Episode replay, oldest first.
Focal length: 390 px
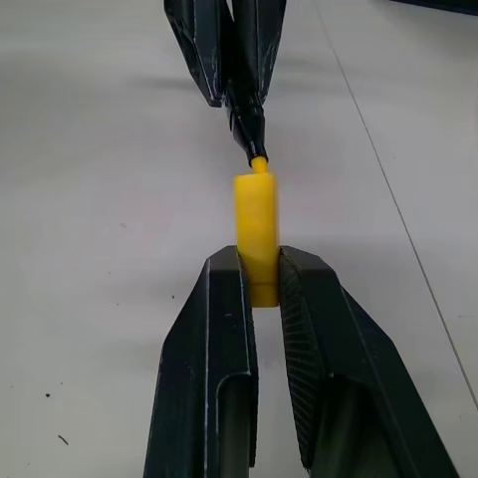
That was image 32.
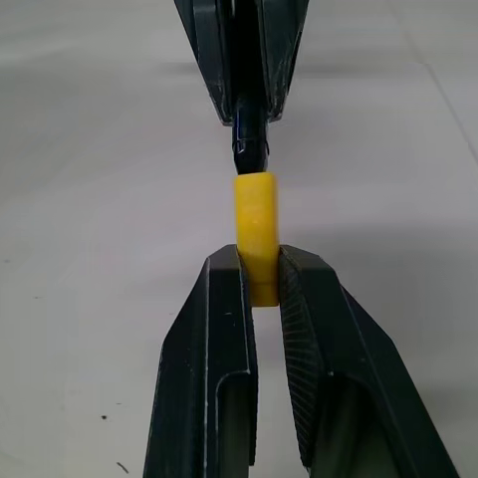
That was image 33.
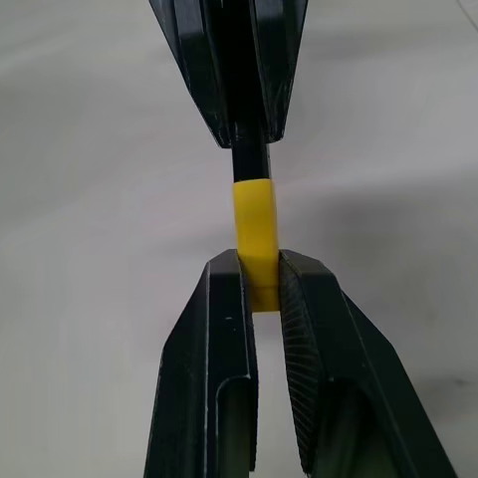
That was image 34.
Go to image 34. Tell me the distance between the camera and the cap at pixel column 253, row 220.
about 92 mm
